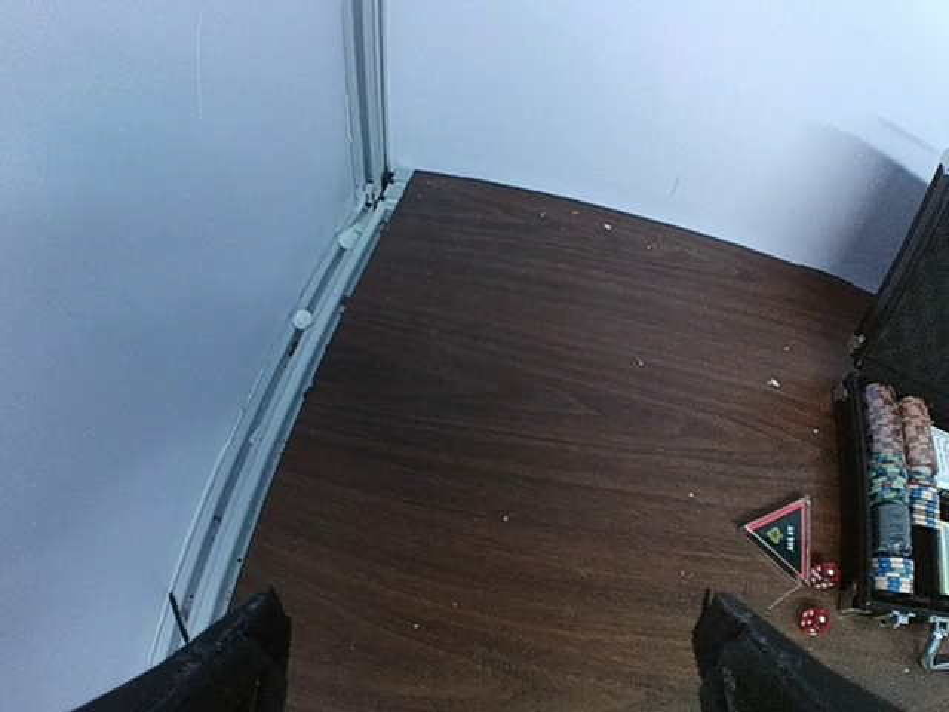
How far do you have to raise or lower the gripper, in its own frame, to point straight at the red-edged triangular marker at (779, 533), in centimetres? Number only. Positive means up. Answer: -14.4
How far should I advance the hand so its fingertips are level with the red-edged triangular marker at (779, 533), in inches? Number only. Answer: 6.5
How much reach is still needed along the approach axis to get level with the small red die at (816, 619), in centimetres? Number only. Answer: 11.0
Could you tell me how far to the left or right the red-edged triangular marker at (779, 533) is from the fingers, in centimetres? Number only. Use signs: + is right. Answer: 20.6
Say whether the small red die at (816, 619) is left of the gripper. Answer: no
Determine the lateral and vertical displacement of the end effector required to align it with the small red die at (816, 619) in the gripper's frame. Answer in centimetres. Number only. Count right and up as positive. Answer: [22.6, -18.0]
